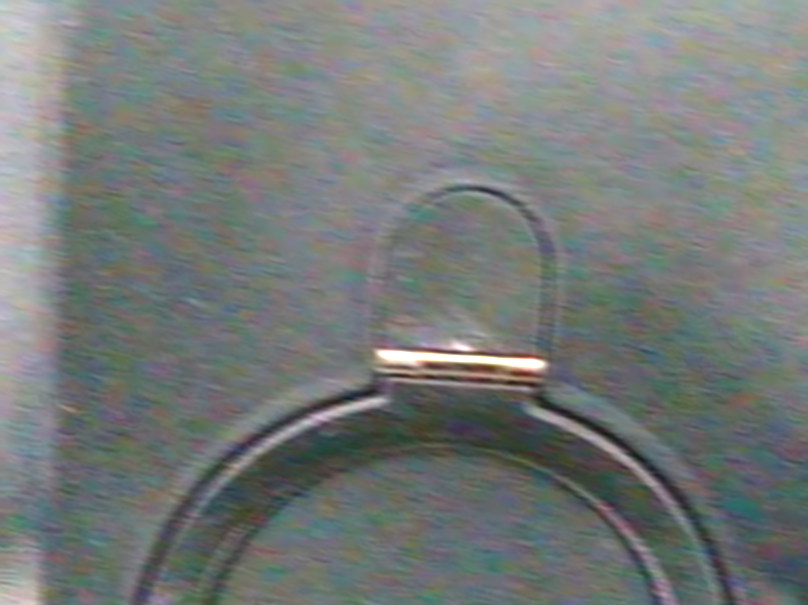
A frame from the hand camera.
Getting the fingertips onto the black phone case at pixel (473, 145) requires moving one centimetre right, four centimetres up and zero centimetres forward.
